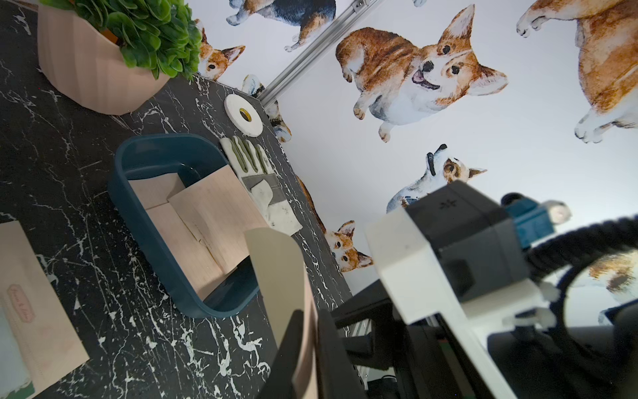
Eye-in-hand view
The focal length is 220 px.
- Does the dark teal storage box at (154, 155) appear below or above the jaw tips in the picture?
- The dark teal storage box at (154, 155) appears above the jaw tips in the picture.
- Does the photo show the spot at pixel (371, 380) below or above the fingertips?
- The spot at pixel (371, 380) appears below the fingertips in the photo.
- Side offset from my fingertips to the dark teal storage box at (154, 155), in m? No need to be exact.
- 0.23 meters to the left.
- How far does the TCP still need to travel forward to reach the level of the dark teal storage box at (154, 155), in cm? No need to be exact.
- The dark teal storage box at (154, 155): 25 centimeters.
